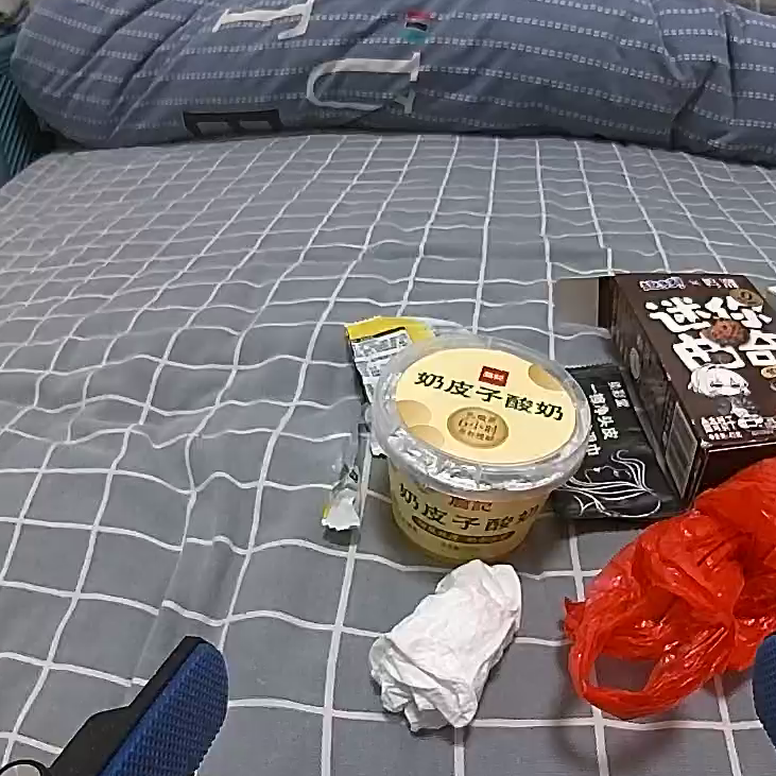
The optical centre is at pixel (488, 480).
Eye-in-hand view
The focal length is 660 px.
1. Taking the camera as the origin, where is the yellow-lidded yogurt cup? Express it as x, y, z in centimetres along x right, y down, z forward.
-0.3, -1.7, 24.8
